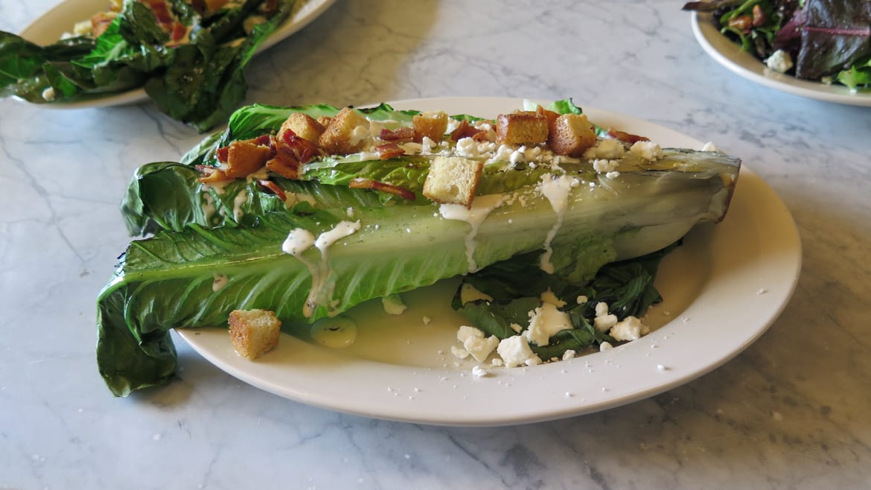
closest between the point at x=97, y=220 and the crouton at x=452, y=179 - The crouton at x=452, y=179
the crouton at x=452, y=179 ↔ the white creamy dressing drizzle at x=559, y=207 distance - 4.2 centimetres
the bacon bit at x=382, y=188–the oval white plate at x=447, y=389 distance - 8.6 centimetres
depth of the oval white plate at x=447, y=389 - 35.6 centimetres
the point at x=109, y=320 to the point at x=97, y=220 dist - 11.3 centimetres
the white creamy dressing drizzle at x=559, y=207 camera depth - 38.9 centimetres
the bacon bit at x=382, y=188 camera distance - 39.5 centimetres
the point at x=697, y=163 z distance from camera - 40.1 centimetres
